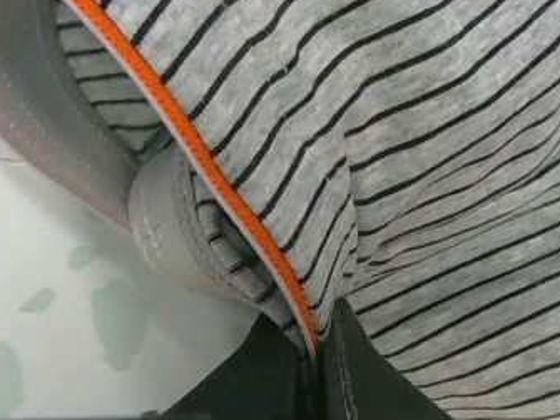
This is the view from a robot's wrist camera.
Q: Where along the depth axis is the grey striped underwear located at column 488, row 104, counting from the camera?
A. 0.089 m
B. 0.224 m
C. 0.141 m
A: C
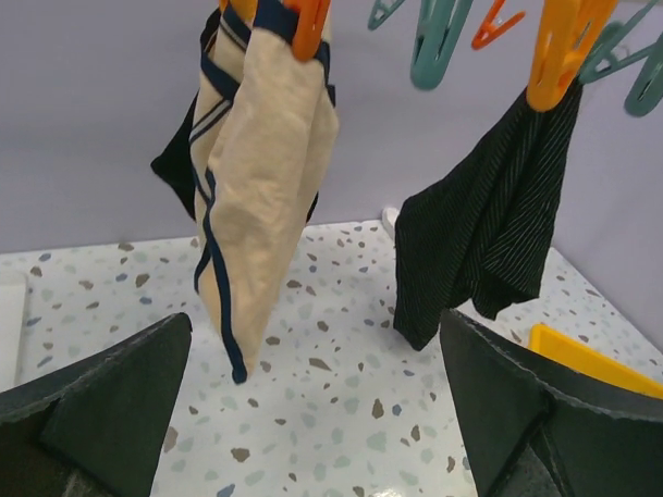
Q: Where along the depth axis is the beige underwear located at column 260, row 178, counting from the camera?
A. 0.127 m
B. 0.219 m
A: B
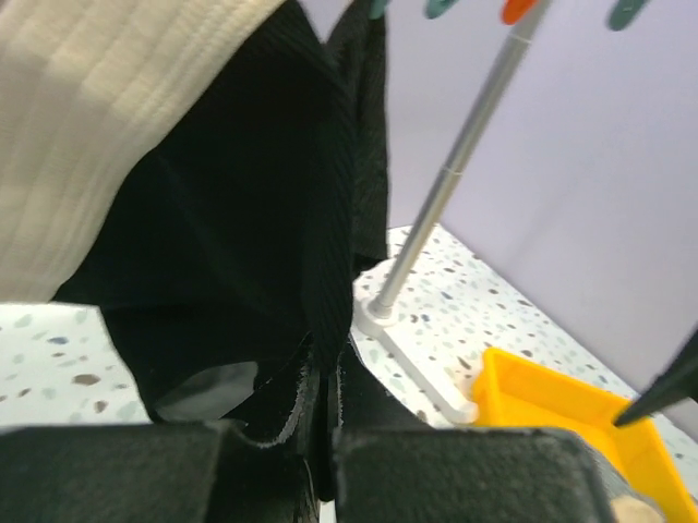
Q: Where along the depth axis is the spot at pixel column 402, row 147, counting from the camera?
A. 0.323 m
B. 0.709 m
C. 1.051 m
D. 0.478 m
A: B
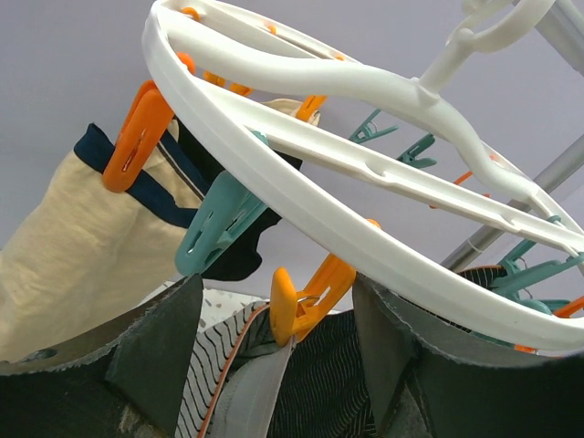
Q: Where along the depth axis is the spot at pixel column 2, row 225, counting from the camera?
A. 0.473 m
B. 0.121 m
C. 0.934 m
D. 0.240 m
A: A
